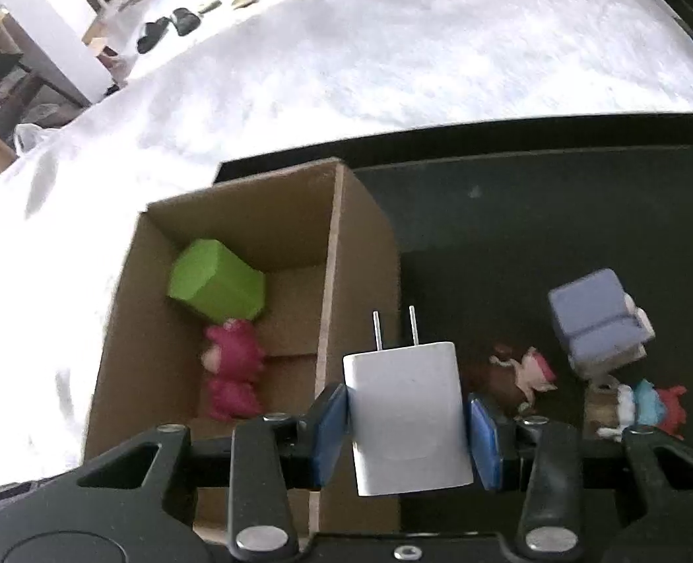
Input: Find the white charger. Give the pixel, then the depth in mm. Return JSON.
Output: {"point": [407, 418], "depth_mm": 124}
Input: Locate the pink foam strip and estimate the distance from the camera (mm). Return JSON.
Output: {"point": null, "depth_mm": null}
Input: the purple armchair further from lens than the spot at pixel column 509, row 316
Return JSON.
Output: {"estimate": false}
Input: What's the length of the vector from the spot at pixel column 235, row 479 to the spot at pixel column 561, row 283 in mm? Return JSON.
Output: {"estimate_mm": 245}
